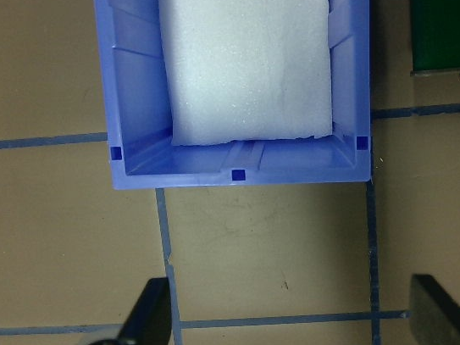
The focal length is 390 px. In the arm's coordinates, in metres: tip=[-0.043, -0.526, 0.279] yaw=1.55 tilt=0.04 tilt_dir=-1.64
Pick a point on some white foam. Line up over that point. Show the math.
White foam: pixel (243, 2)
Going straight down, the gripper lands at: (280, 167)
Offset right in the image ≈ -0.034 m
Offset up in the image ≈ 0.170 m
Image right, in the arm's axes = (cos(yaw), sin(yaw)) = (cos(1.55), sin(1.55)) = (0.021, 1.000)
Image up, in the arm's axes = (-sin(yaw), cos(yaw)) = (-1.000, 0.021)
Move = offset right * image right + offset up * image up = -0.034 * (0.021, 1.000) + 0.170 * (-1.000, 0.021) = (-0.171, -0.030) m
Goal = tip + move = (-0.043, -0.526) + (-0.171, -0.030) = (-0.214, -0.556) m
Length of the move = sqrt((-0.171)^2 + (-0.030)^2) = 0.174 m
Lined up already (within 0.02 m)? 0.174 >= 0.02, so no
